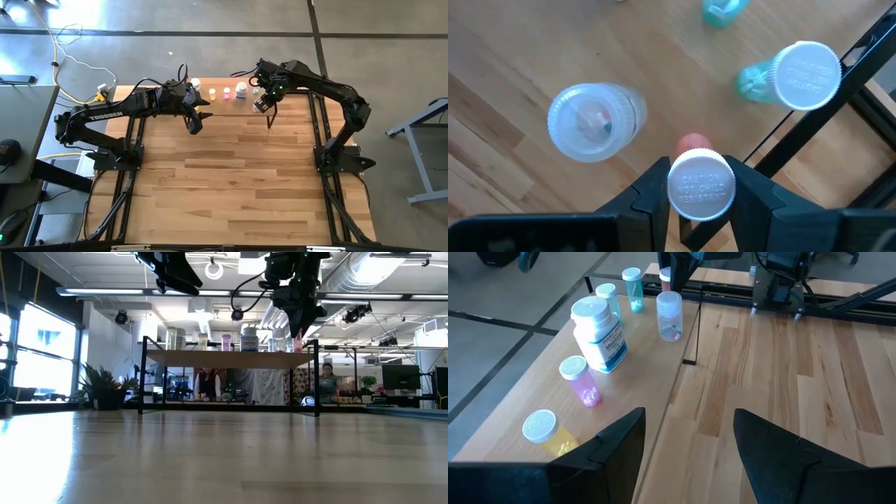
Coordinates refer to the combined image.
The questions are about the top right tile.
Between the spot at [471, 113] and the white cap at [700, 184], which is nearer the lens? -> The white cap at [700, 184]
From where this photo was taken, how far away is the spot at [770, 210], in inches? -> 2.4 in
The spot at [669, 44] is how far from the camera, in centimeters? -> 14.2 cm
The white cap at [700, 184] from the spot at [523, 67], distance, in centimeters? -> 13.6 cm
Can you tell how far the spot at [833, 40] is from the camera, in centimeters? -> 14.3 cm
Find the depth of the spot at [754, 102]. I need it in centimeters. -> 14.8 cm
